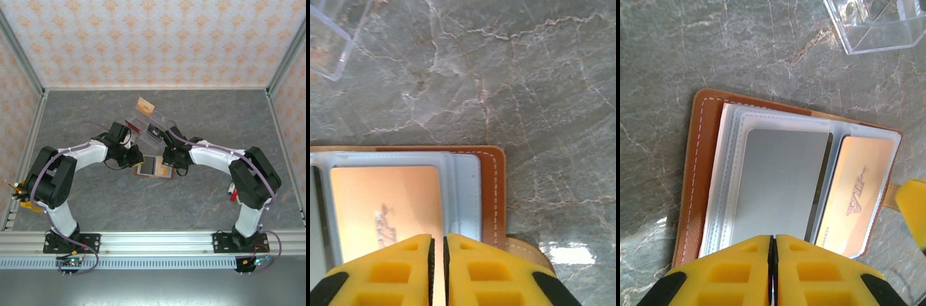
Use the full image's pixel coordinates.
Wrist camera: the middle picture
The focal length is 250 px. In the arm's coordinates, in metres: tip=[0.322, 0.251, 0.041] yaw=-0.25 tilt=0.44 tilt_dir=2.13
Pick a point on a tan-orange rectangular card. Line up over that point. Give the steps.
Tan-orange rectangular card: pixel (385, 201)
Where the gripper would land: (450, 227)
Error right in the image ≈ -0.030 m
Error up in the image ≈ 0.010 m
Image right, in the arm's axes = (cos(yaw), sin(yaw)) = (cos(-0.25), sin(-0.25)) = (0.969, -0.247)
Image up, in the arm's axes = (-sin(yaw), cos(yaw)) = (0.247, 0.969)
Move = error right × image right + error up × image up = -0.030 × (0.969, -0.247) + 0.010 × (0.247, 0.969) = (-0.027, 0.017) m
Goal = tip + move = (0.322, 0.251) + (-0.027, 0.017) = (0.295, 0.268) m
Distance to move = √((-0.027)² + 0.017²) = 0.032 m
Lined up before moving (within 0.02 m)? 0.032 ≥ 0.02, so no
